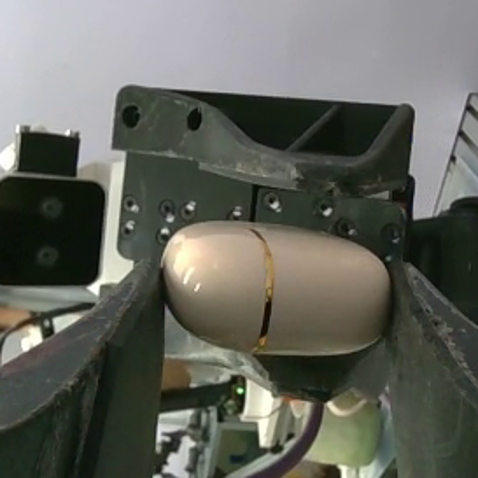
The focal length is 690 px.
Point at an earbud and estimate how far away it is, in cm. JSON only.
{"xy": [260, 289], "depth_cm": 12.7}
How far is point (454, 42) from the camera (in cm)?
69.9
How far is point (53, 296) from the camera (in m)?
0.74
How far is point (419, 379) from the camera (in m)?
0.10
